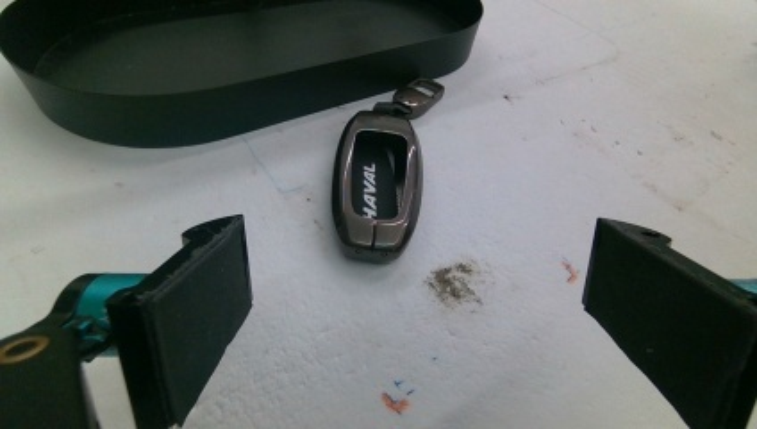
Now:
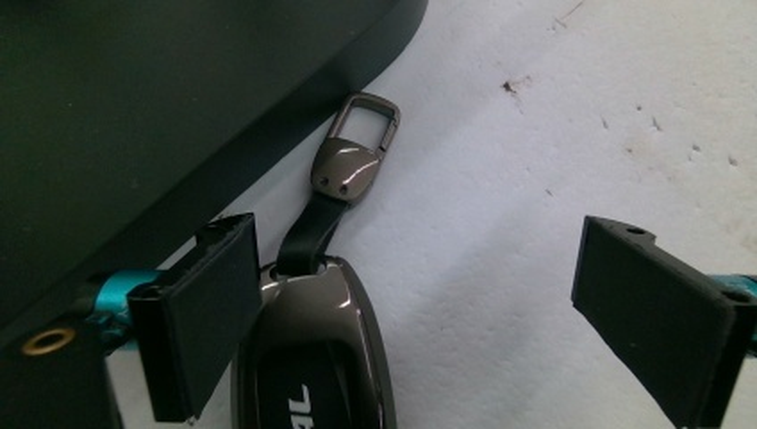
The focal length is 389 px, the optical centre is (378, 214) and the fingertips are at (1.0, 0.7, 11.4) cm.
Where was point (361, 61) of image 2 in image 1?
[426, 59]
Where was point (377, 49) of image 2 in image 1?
[436, 57]
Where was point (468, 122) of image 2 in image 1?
[480, 104]
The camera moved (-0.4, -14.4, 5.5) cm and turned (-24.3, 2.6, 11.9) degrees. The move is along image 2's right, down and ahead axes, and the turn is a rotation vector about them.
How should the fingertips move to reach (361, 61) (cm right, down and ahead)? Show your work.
In image 1: (426, 59)
Lens distortion: small
With the camera's turn undone = (426, 59) rotated by (24.3, -2.6, -11.9) degrees = (356, -195)
Disparity in y = -195 − 61 = -256 px
Pixels from centre = -195 − 214 = -409 px
Depth = (focal length × move down − pixels from centre × move ahead) ÷ disparity = (389 × (-14.4) − (-409) × 5.5) ÷ (-256) = (-5601.6 − (-2249.5)) ÷ (-256) = -3352.1 ÷ (-256) = 13.1 cm
Right of the camera = (x − centre x) × depth ÷ focal length = (361 − 378) × 13.1 ÷ 389 = -0.6 cm
Down from the camera = (y − centre y) × depth ÷ focal length = (61 − 214) × 13.1 ÷ 389 = -5.2 cm
Offset = (right, down, depth) − fingertips = (-0.6, -5.2, 13.1) − (1.0, 0.7, 11.4) = (-1.6, -5.9, 1.7) cm
Would the fingertips close on that exact spot? no
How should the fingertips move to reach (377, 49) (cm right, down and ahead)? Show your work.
In image 1: (436, 57)
Lens distortion: small
With the camera's turn undone = (436, 57) rotated by (24.3, -2.6, -11.9) degrees = (369, -201)
Disparity in y = -201 − 49 = -250 px
Pixels from centre = -201 − 214 = -415 px
Depth = (focal length × move down − pixels from centre × move ahead) ÷ disparity = (389 × (-14.4) − (-415) × 5.5) ÷ (-250) = (-5601.6 − (-2282.5)) ÷ (-250) = -3319.1 ÷ (-250) = 13.3 cm
Right of the camera = (x − centre x) × depth ÷ focal length = (377 − 378) × 13.3 ÷ 389 = 0.0 cm
Down from the camera = (y − centre y) × depth ÷ focal length = (49 − 214) × 13.3 ÷ 389 = -5.6 cm
Offset = (right, down, depth) − fingertips = (0.0, -5.6, 13.3) − (1.0, 0.7, 11.4) = (-1.0, -6.3, 1.9) cm
Would the fingertips close on that exact spot? no
